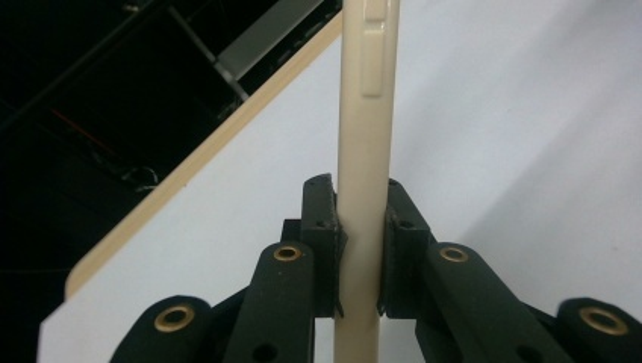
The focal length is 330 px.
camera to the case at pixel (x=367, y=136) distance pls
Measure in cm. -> 8.0 centimetres
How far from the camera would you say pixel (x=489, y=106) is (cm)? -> 23.2 centimetres
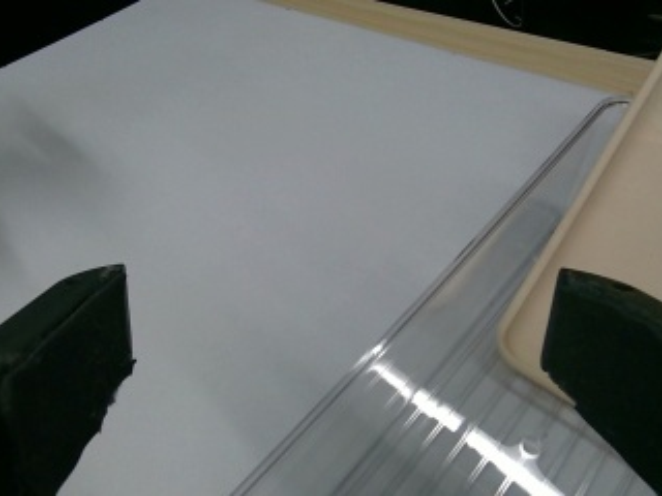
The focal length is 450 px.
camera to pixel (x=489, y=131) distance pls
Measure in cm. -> 31.1 centimetres
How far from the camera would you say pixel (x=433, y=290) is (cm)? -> 23.0 centimetres
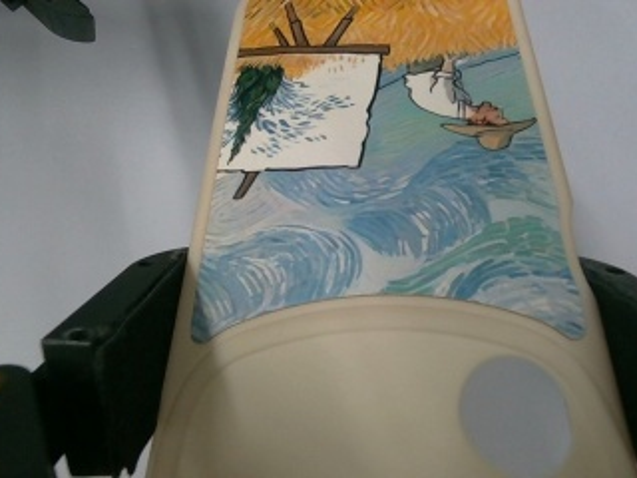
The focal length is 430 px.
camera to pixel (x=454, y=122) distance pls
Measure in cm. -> 8.4 centimetres
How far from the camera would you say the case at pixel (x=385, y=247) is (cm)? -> 7.5 centimetres
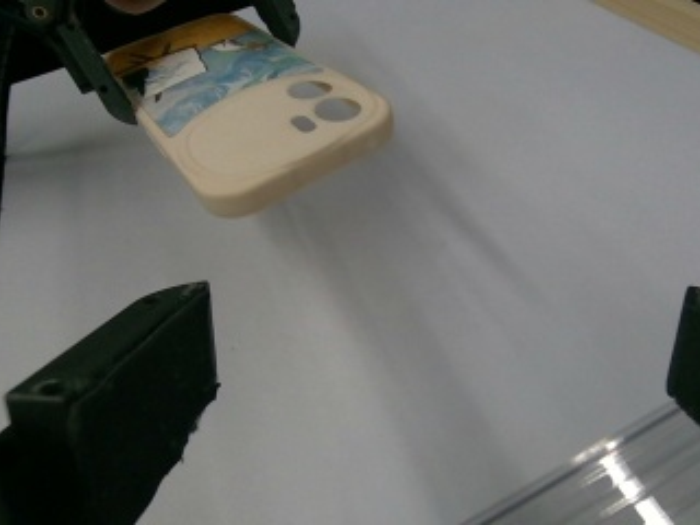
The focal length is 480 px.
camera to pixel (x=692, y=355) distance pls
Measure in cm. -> 7.6 centimetres
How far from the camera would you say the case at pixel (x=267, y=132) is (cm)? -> 18.0 centimetres
